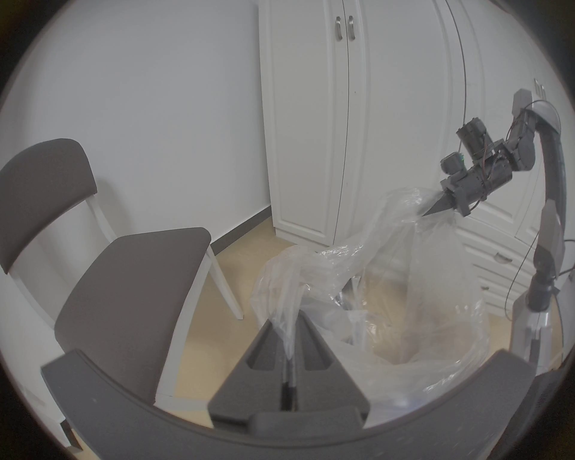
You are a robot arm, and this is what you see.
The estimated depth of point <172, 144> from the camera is 20 inches.
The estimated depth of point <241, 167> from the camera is 35 inches.
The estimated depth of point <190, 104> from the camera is 19 inches.
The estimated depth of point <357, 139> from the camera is 19 inches.
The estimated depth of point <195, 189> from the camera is 27 inches.
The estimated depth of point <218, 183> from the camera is 31 inches.
